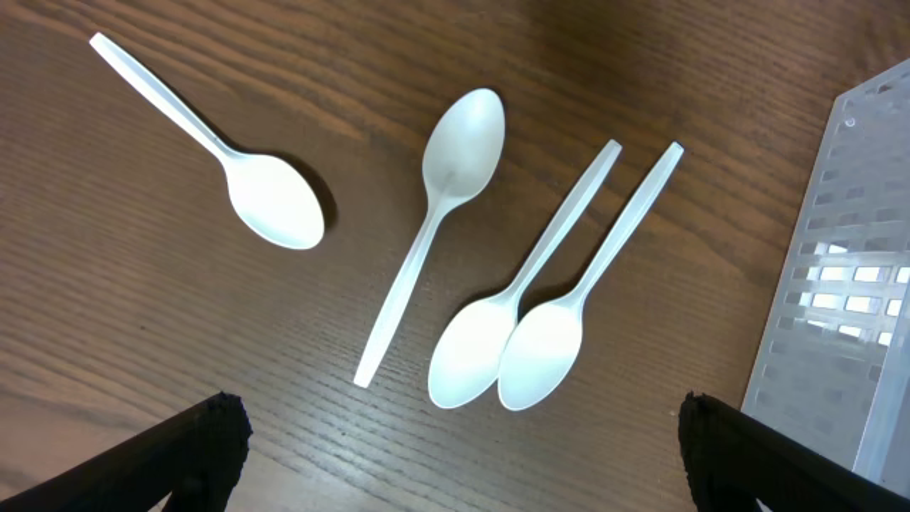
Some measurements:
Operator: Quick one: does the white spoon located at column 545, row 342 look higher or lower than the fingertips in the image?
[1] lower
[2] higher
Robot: [2]
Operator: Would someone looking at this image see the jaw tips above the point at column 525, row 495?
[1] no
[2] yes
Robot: [2]
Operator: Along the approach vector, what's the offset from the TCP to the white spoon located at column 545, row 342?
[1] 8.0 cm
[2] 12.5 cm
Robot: [2]
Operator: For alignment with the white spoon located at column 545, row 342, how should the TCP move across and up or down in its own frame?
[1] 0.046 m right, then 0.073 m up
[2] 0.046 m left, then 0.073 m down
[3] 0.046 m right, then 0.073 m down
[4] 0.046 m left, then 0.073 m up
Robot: [3]
